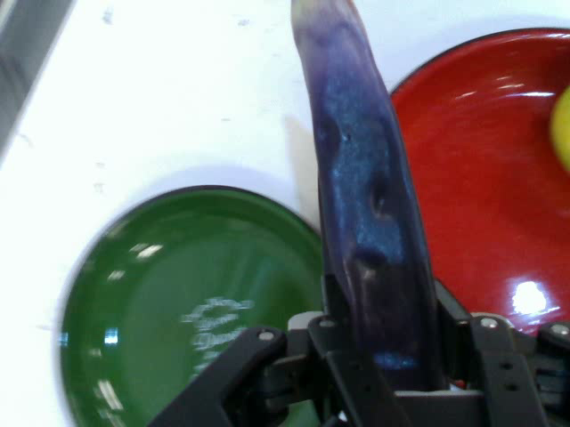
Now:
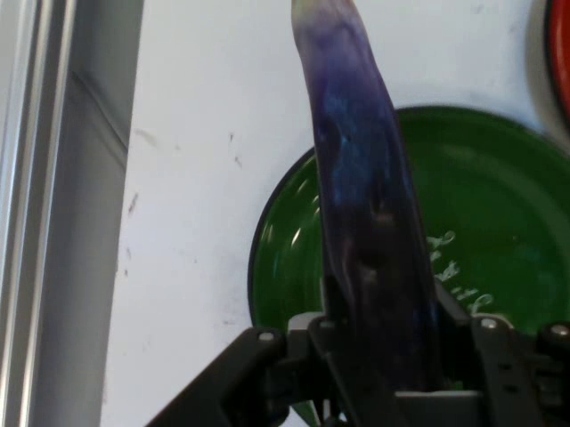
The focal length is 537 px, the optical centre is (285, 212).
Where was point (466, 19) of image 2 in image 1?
[310, 132]
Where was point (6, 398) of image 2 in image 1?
out of view
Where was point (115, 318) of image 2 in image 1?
out of view
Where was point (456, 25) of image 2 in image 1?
[302, 134]
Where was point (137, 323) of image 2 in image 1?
out of view
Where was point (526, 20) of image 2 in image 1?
hidden
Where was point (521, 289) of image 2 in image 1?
hidden
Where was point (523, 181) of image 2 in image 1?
[309, 275]
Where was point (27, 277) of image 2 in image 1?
out of view
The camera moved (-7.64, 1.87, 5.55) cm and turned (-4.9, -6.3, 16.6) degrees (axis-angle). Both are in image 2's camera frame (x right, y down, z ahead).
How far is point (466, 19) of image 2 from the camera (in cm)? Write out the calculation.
Match in image 1: (310, 132)
Lens distortion: small
Corrected for the turn = (310, 132) rotated by (4.9, 6.3, -16.6) degrees = (338, 71)
Parallax in x = 338 - 466 = -128 px
Pixels from centre = 338 - 285 = 53 px
Depth = (focal length * move right - pixels from centre * move ahead) / parallax = (537 * (-7.64) - 53 * 5.55) / (-128) = (-4102.68 - 294.15) / (-128) = -4396.83 / (-128) = 34.4 cm
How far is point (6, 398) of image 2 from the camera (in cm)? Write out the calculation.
Match in image 1: out of view, so can't triangulate
Depth by eye: about 49.0 cm
